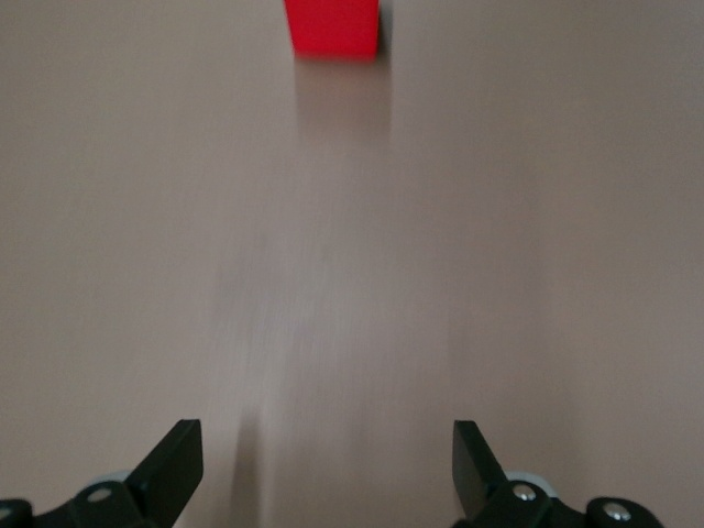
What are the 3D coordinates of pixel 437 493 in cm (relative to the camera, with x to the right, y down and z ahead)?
(3.3, 9.1, 17.2)

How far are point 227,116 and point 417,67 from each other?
11.2 cm

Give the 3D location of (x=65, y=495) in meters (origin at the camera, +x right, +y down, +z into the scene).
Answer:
(-0.119, 0.093, 0.173)

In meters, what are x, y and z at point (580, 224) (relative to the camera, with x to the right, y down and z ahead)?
(0.112, -0.022, 0.211)

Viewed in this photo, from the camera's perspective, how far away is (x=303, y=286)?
0.20 meters

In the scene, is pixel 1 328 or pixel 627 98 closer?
pixel 1 328

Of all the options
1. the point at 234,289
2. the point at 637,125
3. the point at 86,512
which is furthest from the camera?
the point at 637,125

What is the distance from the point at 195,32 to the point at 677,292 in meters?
0.30

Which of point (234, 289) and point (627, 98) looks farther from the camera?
point (627, 98)

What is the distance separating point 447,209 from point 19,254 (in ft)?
0.70

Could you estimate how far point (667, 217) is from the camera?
212 millimetres

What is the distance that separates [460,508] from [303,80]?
22.8 cm

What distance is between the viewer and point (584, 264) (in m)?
0.20

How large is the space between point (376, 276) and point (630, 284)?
0.396 ft

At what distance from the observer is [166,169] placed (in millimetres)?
223

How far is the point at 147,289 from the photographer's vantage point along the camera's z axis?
202mm

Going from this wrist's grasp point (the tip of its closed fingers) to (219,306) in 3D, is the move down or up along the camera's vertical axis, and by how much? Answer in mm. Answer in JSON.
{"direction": "up", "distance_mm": 45}

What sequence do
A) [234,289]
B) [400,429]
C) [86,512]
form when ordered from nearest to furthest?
1. [86,512]
2. [400,429]
3. [234,289]

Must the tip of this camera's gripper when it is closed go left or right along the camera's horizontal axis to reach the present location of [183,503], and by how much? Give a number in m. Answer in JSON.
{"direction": "left", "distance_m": 0.044}

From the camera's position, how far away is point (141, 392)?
7.33 inches

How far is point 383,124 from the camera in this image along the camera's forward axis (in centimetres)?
23.2

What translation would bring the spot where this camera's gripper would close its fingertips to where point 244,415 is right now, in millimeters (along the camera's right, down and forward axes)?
(-37, 1, 19)

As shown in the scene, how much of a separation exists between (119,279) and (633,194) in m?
0.26

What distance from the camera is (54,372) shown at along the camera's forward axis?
0.621ft

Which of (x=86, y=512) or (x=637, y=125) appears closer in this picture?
(x=86, y=512)

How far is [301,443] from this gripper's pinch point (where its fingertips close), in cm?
2.2

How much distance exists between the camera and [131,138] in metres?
0.23
